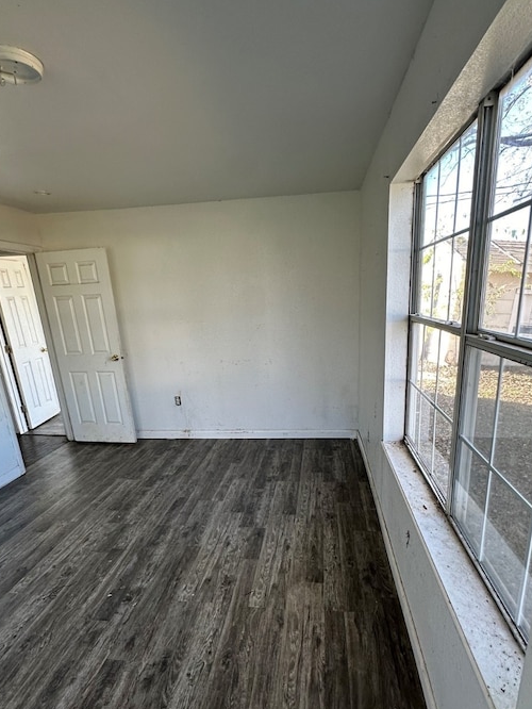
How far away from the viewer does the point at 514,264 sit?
100cm

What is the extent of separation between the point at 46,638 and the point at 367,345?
2.67 m

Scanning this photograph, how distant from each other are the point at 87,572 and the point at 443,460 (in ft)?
6.73

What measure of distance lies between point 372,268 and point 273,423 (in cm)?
195

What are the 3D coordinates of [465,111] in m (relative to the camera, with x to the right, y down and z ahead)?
(0.67, -0.80, 1.25)

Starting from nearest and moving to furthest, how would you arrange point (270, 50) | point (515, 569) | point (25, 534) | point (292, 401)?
point (515, 569) → point (270, 50) → point (25, 534) → point (292, 401)

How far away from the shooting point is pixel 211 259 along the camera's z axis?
3.61 metres

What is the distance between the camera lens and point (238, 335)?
12.1 ft

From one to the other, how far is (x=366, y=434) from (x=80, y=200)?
3296 millimetres

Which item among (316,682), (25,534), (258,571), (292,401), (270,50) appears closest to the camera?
(316,682)

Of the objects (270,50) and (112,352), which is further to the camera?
(112,352)

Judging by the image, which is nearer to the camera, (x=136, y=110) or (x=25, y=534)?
(x=136, y=110)

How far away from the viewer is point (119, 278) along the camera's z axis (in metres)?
3.77

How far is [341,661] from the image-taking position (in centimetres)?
129

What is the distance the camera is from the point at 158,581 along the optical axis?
1808 millimetres

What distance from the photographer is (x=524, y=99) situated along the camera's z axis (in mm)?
994

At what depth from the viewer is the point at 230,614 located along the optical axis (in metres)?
1.56

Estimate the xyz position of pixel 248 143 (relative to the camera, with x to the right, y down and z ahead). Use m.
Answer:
(-0.10, -1.26, 2.29)

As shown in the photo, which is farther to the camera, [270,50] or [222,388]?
[222,388]

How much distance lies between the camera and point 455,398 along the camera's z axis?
1.27m

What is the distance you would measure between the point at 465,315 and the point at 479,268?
0.16 m

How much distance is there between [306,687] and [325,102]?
2597 millimetres

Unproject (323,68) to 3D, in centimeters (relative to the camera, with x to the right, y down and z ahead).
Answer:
(24, -117, 159)
